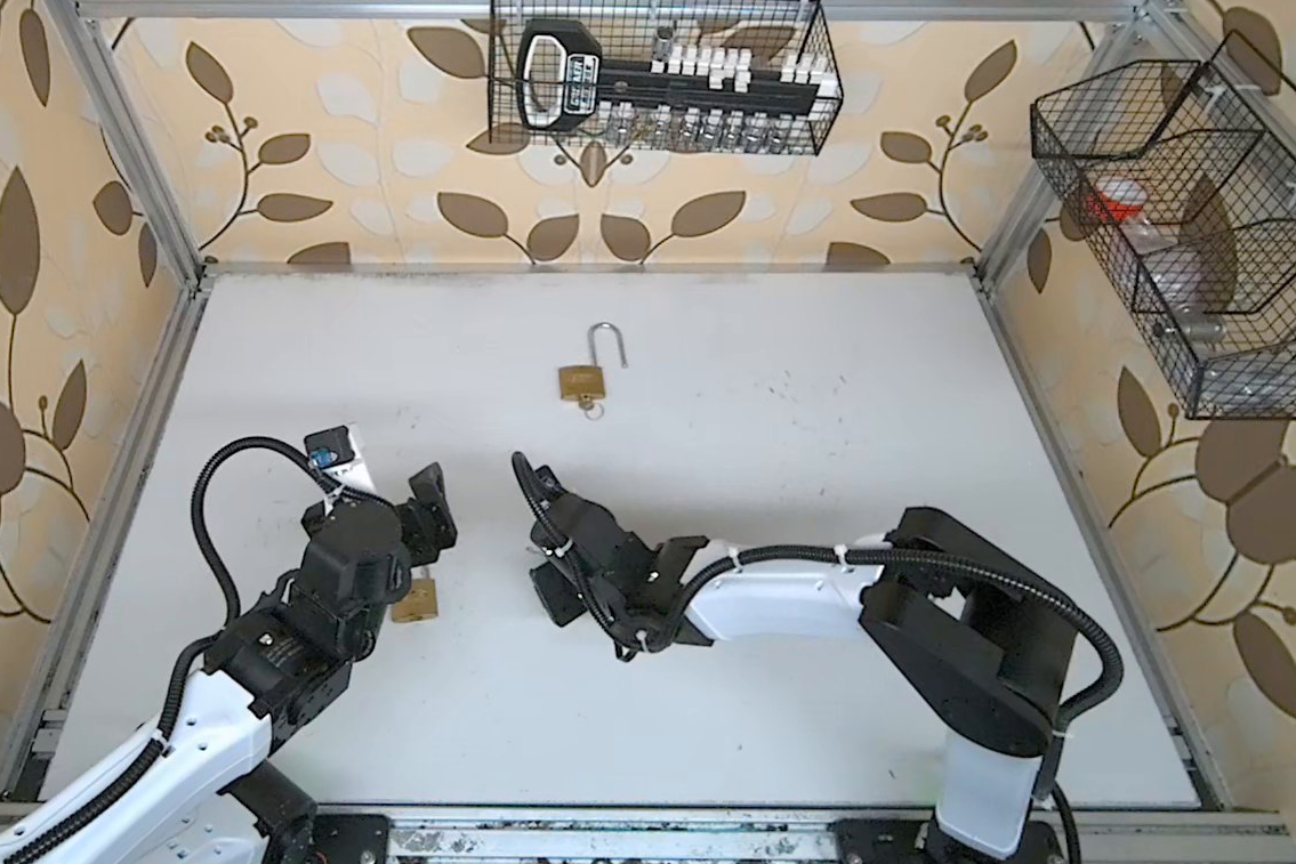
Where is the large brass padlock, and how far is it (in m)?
(577, 379), 1.084 m
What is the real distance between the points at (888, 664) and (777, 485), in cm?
50.6
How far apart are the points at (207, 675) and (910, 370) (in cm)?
91.7
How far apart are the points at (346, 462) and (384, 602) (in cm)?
11.5
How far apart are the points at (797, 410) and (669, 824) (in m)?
0.516
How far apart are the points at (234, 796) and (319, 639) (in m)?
0.166
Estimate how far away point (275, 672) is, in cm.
56.9
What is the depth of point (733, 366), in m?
1.113
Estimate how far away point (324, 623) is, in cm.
60.0
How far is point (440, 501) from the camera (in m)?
0.732
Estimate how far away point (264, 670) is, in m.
0.570
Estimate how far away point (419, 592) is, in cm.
90.3
